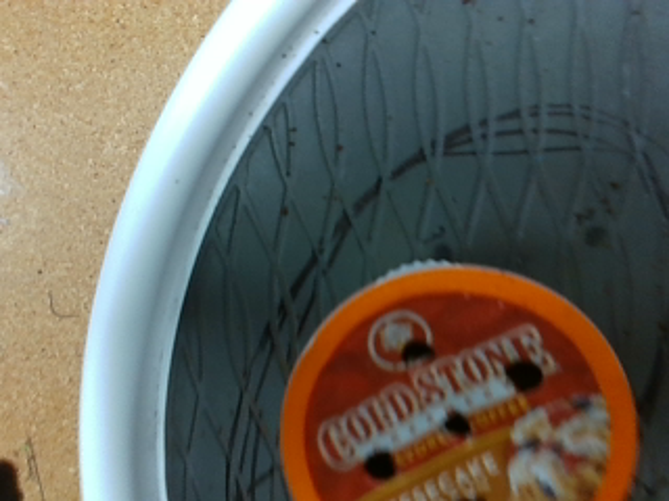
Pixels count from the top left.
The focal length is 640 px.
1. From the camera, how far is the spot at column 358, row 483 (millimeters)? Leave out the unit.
96
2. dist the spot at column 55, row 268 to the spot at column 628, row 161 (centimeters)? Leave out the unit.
28.7
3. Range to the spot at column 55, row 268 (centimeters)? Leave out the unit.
32.8
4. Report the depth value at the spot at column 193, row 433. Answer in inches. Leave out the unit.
5.6
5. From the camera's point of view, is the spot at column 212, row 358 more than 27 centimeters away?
no
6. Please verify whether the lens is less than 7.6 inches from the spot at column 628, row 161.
yes
